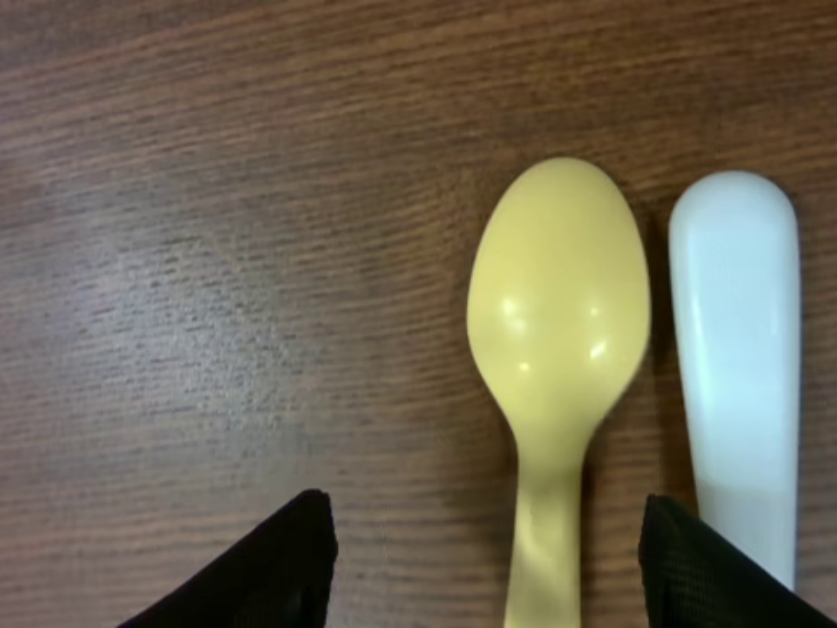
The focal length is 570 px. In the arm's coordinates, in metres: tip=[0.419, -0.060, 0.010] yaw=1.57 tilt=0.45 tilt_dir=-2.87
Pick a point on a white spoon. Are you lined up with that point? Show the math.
White spoon: pixel (733, 227)
Where the gripper would land: (499, 482)
Error right in the picture: about 0.042 m
Error up in the picture: about 0.050 m
Picture right, in the arm's axes = (cos(yaw), sin(yaw)) = (cos(1.57), sin(1.57)) = (0.001, 1.000)
Picture up, in the arm's axes = (-sin(yaw), cos(yaw)) = (-1.000, 0.001)
Move = error right * picture right + error up * picture up = 0.042 * (0.001, 1.000) + 0.050 * (-1.000, 0.001) = (-0.050, 0.042) m
Goal = tip + move = (0.419, -0.060) + (-0.050, 0.042) = (0.369, -0.018) m
Length of the move = sqrt((-0.050)^2 + 0.042^2) = 0.065 m
Lined up (within 0.02 m)? 0.065 >= 0.02, so no
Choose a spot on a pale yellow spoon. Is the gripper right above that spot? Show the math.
Pale yellow spoon: pixel (558, 297)
Where the gripper would land: (499, 482)
Error right in the picture: about 0.012 m
Error up in the picture: about 0.037 m
Picture right, in the arm's axes = (cos(yaw), sin(yaw)) = (cos(1.57), sin(1.57)) = (0.001, 1.000)
Picture up, in the arm's axes = (-sin(yaw), cos(yaw)) = (-1.000, 0.001)
Move = error right * picture right + error up * picture up = 0.012 * (0.001, 1.000) + 0.037 * (-1.000, 0.001) = (-0.037, 0.012) m
Goal = tip + move = (0.419, -0.060) + (-0.037, 0.012) = (0.382, -0.048) m
Length of the move = sqrt((-0.037)^2 + 0.012^2) = 0.039 m
Lined up (within 0.02 m)? 0.039 >= 0.02, so no
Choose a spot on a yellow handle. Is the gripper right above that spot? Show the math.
Yellow handle: pixel (544, 590)
Where the gripper would land: (499, 482)
Error right in the picture: about 0.009 m
Error up in the picture: about -0.019 m
Picture right, in the arm's axes = (cos(yaw), sin(yaw)) = (cos(1.57), sin(1.57)) = (0.001, 1.000)
Picture up, in the arm's axes = (-sin(yaw), cos(yaw)) = (-1.000, 0.001)
Move = error right * picture right + error up * picture up = 0.009 * (0.001, 1.000) + (-0.019) * (-1.000, 0.001) = (0.019, 0.009) m
Goal = tip + move = (0.419, -0.060) + (0.019, 0.009) = (0.438, -0.051) m
Length of the move = sqrt(0.019^2 + 0.009^2) = 0.021 m
Lined up (within 0.02 m)? 0.021 >= 0.02, so no
